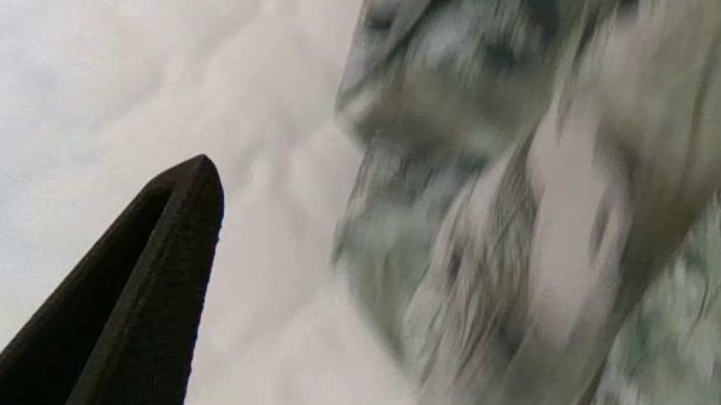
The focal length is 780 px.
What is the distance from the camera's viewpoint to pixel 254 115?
40.6 centimetres

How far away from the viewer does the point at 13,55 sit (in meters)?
0.415

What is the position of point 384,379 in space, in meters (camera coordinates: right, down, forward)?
(0.013, 0.088, 0.392)

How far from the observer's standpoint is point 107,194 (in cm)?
39.9

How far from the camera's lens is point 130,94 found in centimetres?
40.7

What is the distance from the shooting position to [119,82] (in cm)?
40.8

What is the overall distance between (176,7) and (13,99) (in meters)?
0.093

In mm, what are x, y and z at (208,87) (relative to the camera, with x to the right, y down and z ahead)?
(-76, -59, 407)

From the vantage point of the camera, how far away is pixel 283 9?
417 mm

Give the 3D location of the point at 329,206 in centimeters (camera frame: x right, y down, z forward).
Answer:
(-1.5, 0.1, 40.2)

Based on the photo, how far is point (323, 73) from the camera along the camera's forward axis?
0.412 meters

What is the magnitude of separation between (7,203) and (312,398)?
0.181 meters

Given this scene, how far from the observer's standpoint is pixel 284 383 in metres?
0.391

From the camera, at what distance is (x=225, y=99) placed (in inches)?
16.01
